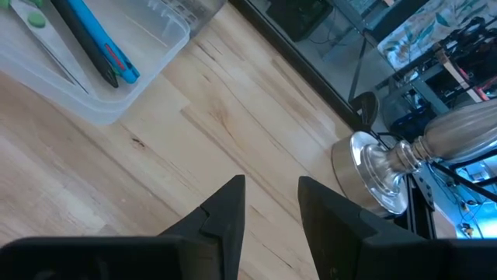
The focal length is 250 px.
- Relative to the gripper, is the blue pen at (x=116, y=57) on the left?
- Yes
- Measure the gap from the fingertips to the scissors at (x=74, y=75). (Unit: cm) Roughly is fine. Spell it out.
- Eighteen centimetres
- The gripper should point straight at the dark pen at (x=97, y=57). How far must it move in each in-plane direction? (Unit: cm) Roughly is fine. Spell it out.
- Left thirteen centimetres, then up five centimetres
- In the gripper frame, how far must I translate up or down so I'm aligned with the blue pen at (x=116, y=57)? (Unit: cm) Roughly is fine. Spell it out.
- Up five centimetres
- Question for the scene: gripper goes 6 centimetres ahead in its facing direction — is the dark pen at (x=97, y=57) still beyond it?
- Yes
